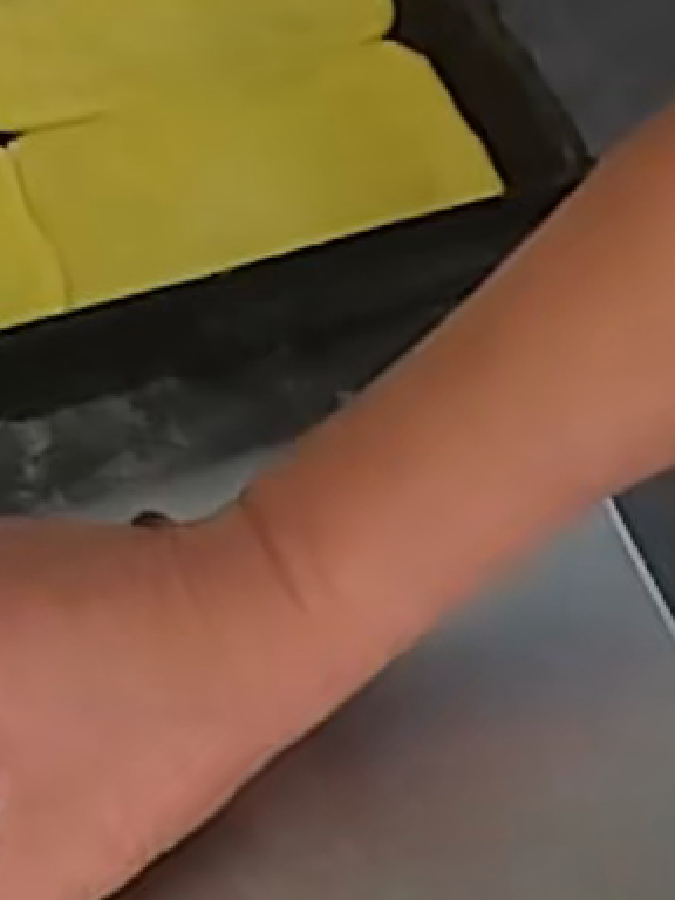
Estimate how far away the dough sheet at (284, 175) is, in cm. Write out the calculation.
Endpoints: (37, 225), (463, 116)
True size ≈ 13.7 cm
Size in pixels = √((463 - 37)² + (225 - 116)²) = 440 px
Focal length ≈ 1720 px
Distance = focal length × true size / size in pixels = 1720 × 13.7 / 440 = 53.6 cm
